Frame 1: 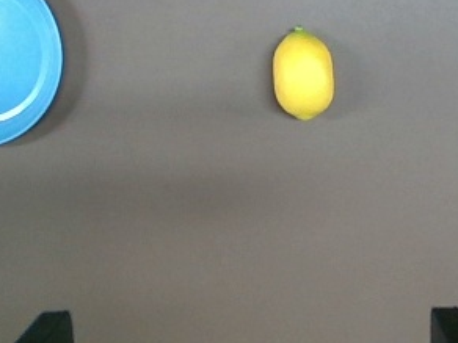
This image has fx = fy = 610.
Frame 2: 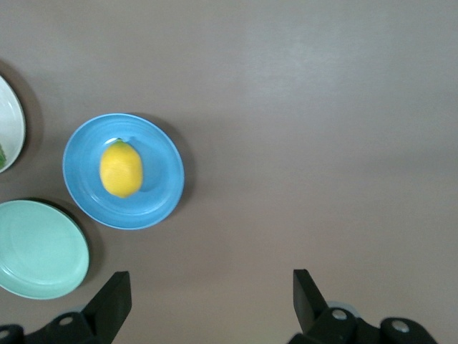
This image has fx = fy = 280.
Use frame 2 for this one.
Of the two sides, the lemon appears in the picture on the left.
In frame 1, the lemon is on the right.
